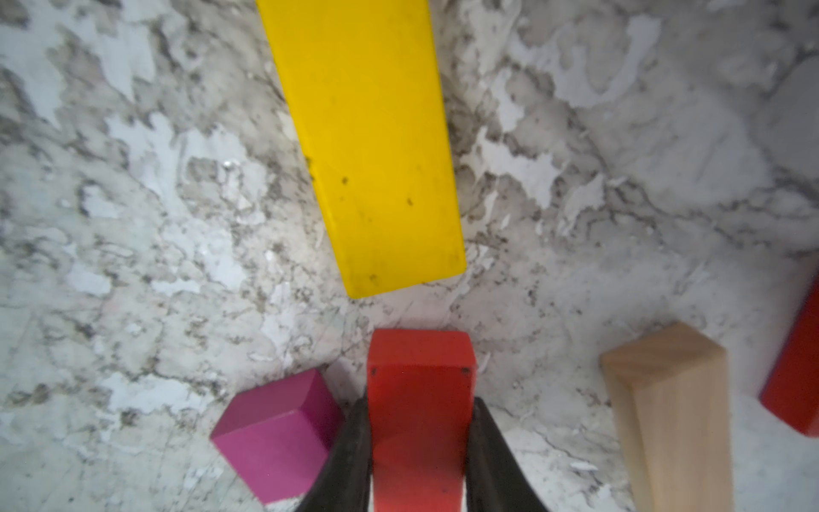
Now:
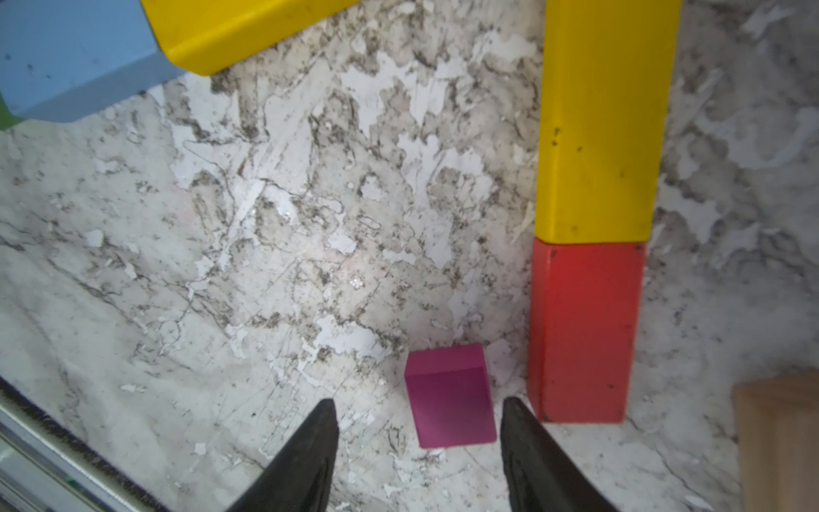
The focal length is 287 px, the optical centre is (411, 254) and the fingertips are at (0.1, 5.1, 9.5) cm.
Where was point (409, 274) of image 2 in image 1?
[198, 306]
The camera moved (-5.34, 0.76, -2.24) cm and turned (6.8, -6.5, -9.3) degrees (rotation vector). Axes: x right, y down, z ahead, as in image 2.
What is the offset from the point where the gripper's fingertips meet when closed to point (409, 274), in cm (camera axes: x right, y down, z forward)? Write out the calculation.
In image 1: (198, 306)
Lens distortion: small
Without the rotation = (198, 306) rotated by (-6.8, 6.5, 9.3) degrees = (233, 306)
Parallax in x = 233 − 409 = -176 px
Pixels from centre = 233 − 411 = -178 px
Depth = (focal length × move right − pixels from centre × move ahead) / parallax = (287 × (-5.34) − (-178) × (-2.24)) / (-176) = (-1532.58 − 398.72) / (-176) = -1931.3 / (-176) = 11.0 cm
Right of the camera = (x − centre x) × depth / focal length = (409 − 411) × 11.0 / 287 = -0.1 cm
Down from the camera = (y − centre y) × depth / focal length = (274 − 254) × 11.0 / 287 = 0.8 cm
From the fingertips = (right, down, depth) − fingertips = (-0.1, 0.8, 11.0) − (0.1, 5.1, 9.5) = (-0.2, -4.3, 1.5) cm
Between the fingers? no
